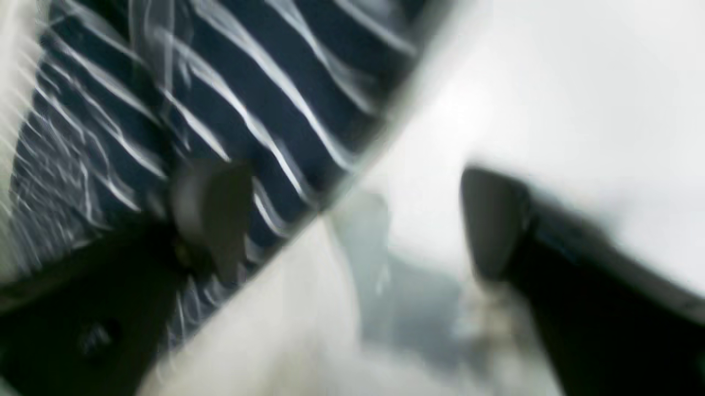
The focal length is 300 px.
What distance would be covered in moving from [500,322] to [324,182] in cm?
9.9

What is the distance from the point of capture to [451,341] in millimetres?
132

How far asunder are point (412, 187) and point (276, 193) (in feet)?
0.25

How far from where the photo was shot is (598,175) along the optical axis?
100mm

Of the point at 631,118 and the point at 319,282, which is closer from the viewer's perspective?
the point at 631,118

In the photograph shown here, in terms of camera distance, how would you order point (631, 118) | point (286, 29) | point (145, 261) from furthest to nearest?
point (286, 29) → point (631, 118) → point (145, 261)

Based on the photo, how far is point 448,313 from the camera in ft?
0.43

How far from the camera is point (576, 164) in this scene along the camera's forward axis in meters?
0.10

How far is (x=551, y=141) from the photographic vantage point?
0.344ft

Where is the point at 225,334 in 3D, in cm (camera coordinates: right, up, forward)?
(-8.8, -9.5, 20.8)

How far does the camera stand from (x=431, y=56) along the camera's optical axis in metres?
0.12

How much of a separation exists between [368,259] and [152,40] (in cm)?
19.4

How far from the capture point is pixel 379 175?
0.449 feet

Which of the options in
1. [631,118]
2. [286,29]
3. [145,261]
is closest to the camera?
[145,261]

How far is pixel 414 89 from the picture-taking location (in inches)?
4.89

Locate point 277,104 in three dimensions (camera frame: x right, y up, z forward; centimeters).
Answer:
(-3.9, 4.8, 15.6)

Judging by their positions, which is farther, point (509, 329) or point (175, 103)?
point (175, 103)

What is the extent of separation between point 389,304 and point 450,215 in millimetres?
53

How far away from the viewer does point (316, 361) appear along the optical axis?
0.560ft

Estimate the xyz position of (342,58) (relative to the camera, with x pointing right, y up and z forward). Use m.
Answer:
(-0.005, 0.063, 0.136)

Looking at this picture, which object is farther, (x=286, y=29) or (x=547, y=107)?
(x=286, y=29)

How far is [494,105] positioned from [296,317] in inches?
5.79

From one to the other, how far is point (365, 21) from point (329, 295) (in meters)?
0.13
